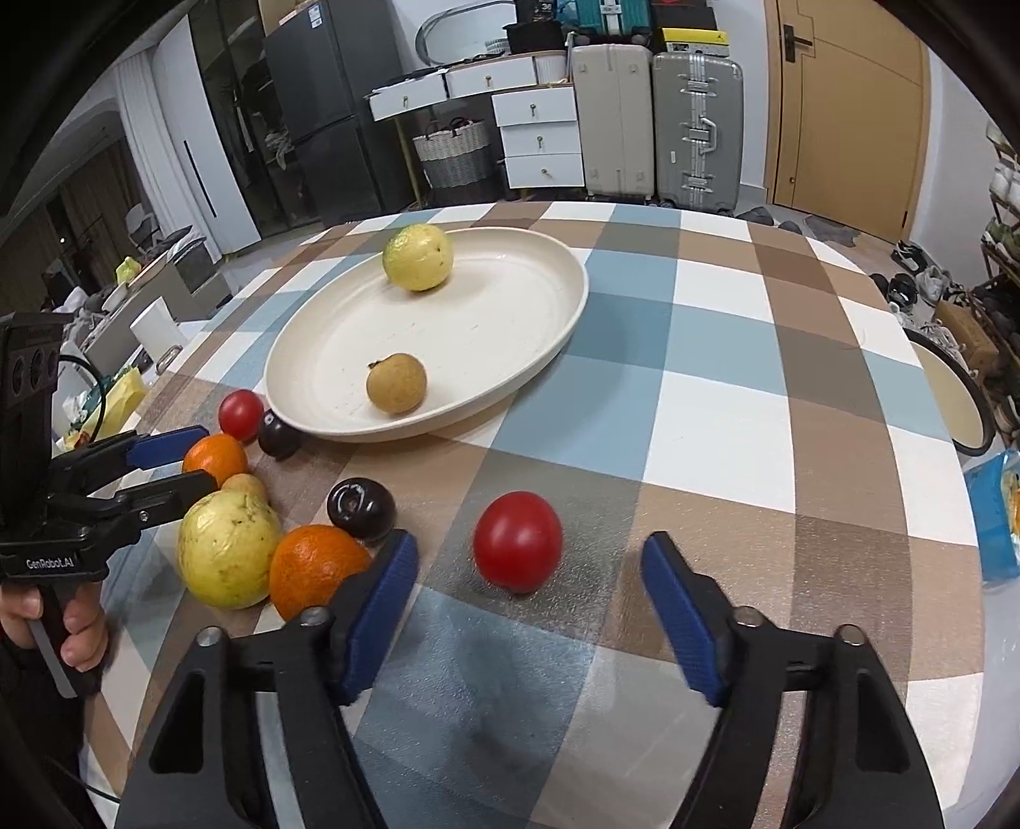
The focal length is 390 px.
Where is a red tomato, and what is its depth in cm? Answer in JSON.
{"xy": [518, 534], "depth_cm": 11.2}
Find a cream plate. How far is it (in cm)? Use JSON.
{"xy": [483, 332], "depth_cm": 21.2}
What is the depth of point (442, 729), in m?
0.10
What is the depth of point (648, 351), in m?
0.19
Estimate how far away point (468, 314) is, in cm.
22.6
